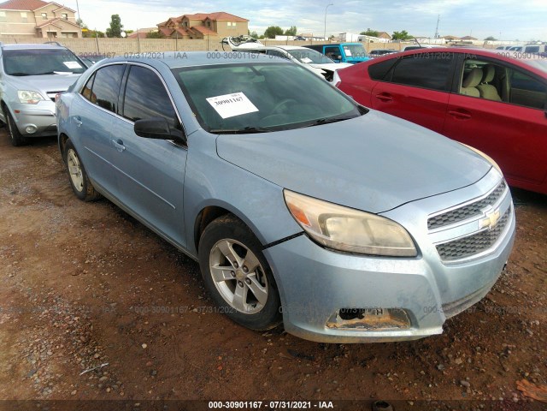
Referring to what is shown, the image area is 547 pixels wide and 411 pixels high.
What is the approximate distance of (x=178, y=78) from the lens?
2.83m

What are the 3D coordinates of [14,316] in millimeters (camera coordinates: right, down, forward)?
(-1709, 729, 2666)

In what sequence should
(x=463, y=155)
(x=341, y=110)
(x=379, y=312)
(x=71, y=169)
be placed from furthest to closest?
(x=71, y=169) → (x=341, y=110) → (x=463, y=155) → (x=379, y=312)

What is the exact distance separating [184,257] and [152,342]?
1016 millimetres

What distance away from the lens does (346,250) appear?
6.15 feet

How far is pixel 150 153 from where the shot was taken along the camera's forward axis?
2840 mm

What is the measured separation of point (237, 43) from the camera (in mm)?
18172

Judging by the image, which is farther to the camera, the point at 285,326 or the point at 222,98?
the point at 222,98

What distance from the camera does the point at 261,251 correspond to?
208 centimetres

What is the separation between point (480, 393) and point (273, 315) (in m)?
1.11

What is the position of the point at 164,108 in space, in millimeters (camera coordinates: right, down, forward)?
(-757, -674, 2812)

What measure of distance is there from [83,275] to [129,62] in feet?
5.78

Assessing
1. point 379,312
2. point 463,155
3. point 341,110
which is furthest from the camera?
point 341,110

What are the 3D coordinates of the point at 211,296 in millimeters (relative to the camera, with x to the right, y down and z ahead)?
(-404, 593, 2637)

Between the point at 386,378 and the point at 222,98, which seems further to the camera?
the point at 222,98

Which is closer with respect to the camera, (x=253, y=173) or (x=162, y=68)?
(x=253, y=173)

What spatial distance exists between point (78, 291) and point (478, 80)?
4.47 m

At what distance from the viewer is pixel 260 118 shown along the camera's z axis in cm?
277

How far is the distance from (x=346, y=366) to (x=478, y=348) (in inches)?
30.8

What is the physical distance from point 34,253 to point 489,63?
4884 millimetres

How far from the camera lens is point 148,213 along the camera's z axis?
309 centimetres

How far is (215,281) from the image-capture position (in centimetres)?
253

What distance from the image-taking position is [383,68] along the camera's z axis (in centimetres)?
523
